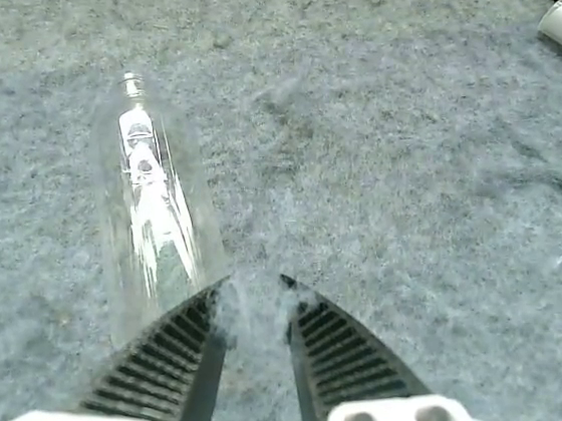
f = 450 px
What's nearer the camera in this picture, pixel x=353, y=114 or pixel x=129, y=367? Pixel x=129, y=367.
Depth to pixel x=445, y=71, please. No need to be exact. Approximately 24 cm.
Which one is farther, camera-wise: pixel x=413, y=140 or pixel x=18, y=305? Pixel x=413, y=140.
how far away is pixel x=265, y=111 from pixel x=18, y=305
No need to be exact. Approximately 13 cm.
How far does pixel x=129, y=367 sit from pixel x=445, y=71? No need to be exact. Approximately 21 cm.
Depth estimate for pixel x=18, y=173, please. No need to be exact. Approximately 19 cm.
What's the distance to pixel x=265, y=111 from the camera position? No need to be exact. Approximately 22 cm.
